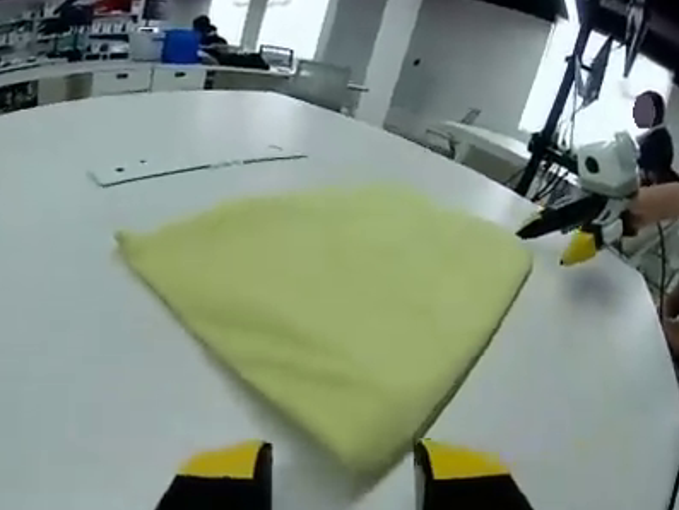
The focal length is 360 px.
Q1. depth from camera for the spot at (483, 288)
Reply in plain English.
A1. 0.288 metres or so.

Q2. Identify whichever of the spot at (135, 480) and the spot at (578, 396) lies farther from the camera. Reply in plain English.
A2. The spot at (578, 396), I'd say.

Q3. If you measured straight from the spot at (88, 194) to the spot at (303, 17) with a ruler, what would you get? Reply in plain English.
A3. Around 5.889 metres, point to point.

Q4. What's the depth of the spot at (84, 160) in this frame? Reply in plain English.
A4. I'd say 0.336 metres.

